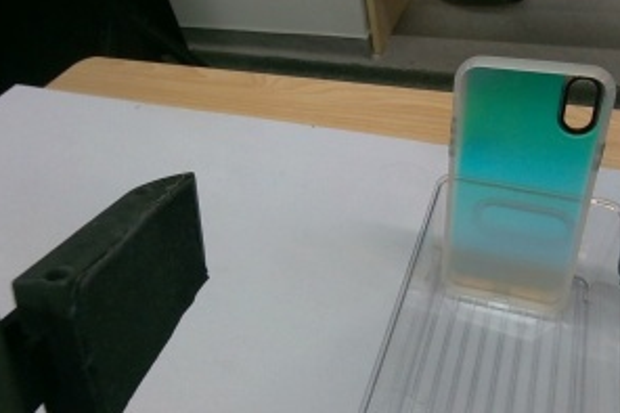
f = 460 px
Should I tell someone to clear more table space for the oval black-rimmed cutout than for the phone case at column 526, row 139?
no

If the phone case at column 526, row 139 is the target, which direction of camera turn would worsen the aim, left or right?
left

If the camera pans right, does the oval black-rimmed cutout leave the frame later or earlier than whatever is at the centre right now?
later

